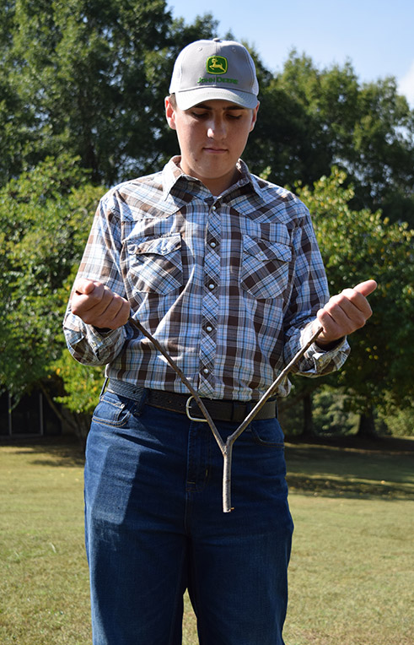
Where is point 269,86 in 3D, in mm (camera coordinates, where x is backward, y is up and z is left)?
(-24386, 8188, -2168)

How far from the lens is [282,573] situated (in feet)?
6.98

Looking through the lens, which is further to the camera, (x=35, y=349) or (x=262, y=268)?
(x=35, y=349)

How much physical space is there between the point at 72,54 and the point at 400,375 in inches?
511

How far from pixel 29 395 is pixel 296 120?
12.4 m

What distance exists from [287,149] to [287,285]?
2123cm

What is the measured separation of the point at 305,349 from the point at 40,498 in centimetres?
898

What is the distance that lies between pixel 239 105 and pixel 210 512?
4.06 ft

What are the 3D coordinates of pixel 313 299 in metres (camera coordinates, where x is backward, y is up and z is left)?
(-2.34, 0.08, -0.35)

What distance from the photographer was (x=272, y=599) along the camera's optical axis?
2079mm

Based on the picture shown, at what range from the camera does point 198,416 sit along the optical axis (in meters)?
2.07

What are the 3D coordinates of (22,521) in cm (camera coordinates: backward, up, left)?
(-756, -214, 199)

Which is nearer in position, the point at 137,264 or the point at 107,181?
the point at 137,264

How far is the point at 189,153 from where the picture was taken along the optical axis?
227 centimetres

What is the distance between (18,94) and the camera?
21.4 m

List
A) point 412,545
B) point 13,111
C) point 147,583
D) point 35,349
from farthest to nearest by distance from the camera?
1. point 13,111
2. point 35,349
3. point 412,545
4. point 147,583

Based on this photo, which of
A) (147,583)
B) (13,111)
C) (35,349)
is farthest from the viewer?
(13,111)

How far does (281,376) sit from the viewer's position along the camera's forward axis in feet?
6.71

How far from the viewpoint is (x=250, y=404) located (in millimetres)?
2141

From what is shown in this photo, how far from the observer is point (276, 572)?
6.88 ft

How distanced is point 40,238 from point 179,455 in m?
14.3

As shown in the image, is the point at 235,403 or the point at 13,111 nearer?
the point at 235,403

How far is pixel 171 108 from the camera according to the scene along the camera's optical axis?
2.33m
